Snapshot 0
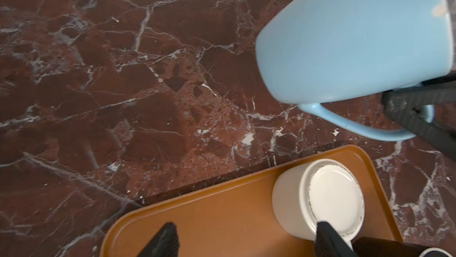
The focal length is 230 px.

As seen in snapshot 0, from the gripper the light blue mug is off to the right.
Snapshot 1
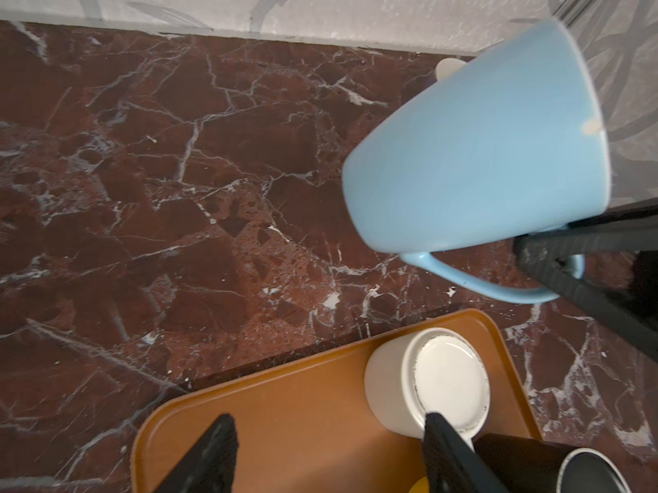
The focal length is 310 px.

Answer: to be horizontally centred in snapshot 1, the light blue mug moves left.
